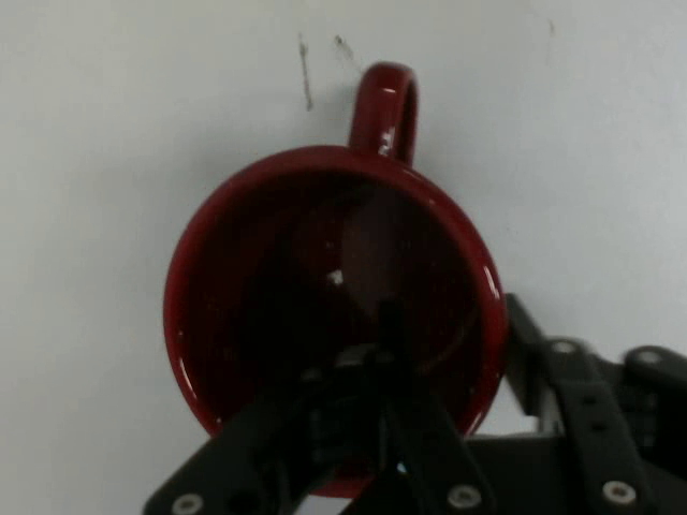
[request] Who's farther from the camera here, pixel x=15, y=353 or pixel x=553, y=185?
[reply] pixel x=15, y=353
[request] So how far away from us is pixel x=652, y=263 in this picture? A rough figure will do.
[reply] 235 mm
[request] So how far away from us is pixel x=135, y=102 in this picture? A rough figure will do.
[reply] 256 mm
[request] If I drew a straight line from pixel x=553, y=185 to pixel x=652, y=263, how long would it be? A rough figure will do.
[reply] 44 mm
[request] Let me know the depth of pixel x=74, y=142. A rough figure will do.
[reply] 262 mm
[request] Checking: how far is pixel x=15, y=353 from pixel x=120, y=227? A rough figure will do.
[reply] 76 mm
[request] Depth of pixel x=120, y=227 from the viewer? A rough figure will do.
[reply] 265 mm
